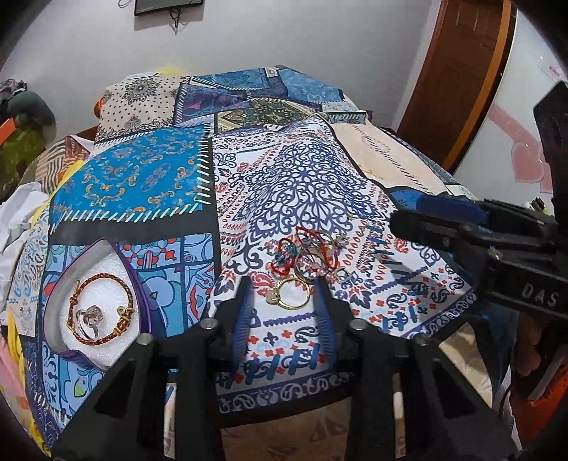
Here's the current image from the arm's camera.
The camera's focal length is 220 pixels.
point [385, 360] z-depth: 5.7 cm
the patterned bedspread seen at [284, 184] z-depth: 17.3 cm
point [299, 128] z-depth: 25.4 cm
point [150, 114] z-depth: 38.8 cm
point [398, 260] z-depth: 13.9 cm
point [244, 94] z-depth: 56.4 cm
